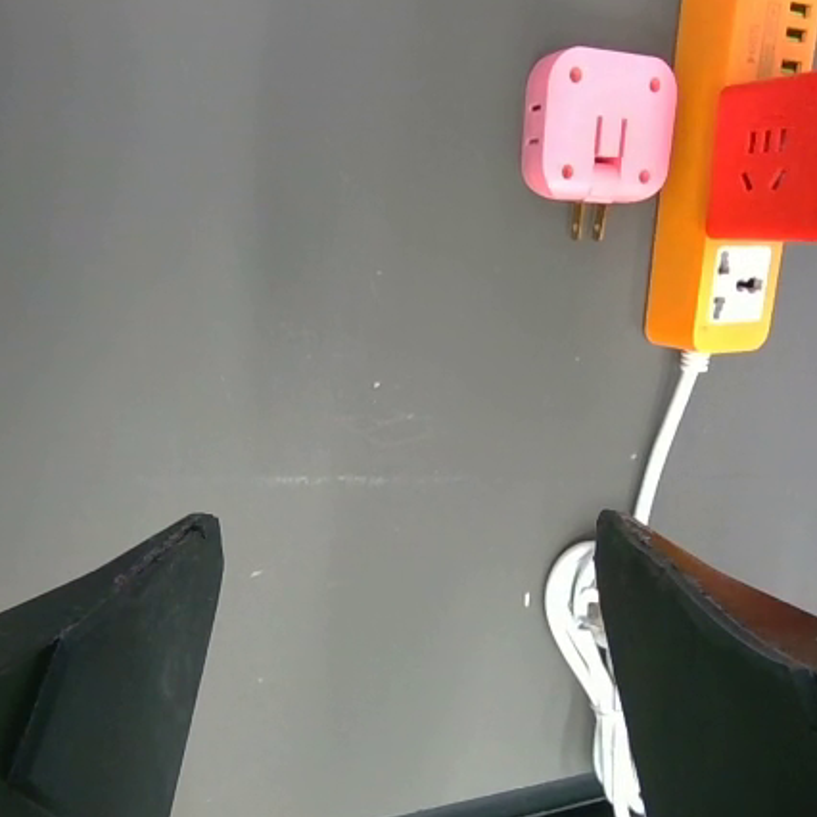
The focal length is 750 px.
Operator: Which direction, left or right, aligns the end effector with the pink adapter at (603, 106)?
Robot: right
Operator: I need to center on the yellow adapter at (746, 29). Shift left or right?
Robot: right
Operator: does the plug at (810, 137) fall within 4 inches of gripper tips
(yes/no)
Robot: no
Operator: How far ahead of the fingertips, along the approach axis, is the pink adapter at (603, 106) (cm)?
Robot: 21.2 centimetres
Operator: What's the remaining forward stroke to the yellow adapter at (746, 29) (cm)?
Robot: 23.8 centimetres
